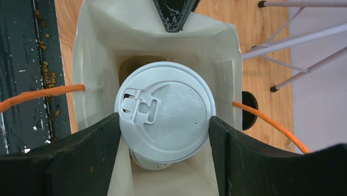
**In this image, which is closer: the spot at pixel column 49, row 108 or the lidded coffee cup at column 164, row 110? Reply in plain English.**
That's the lidded coffee cup at column 164, row 110.

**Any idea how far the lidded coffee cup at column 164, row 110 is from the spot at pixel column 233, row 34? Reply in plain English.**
Approximately 8.6 cm.

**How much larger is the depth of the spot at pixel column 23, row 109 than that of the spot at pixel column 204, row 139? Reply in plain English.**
That's about 16.4 cm.

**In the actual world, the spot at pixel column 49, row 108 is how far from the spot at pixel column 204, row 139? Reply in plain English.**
About 32.1 cm, straight-line.

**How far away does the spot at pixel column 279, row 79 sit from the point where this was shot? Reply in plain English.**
Estimated at 60.1 cm.

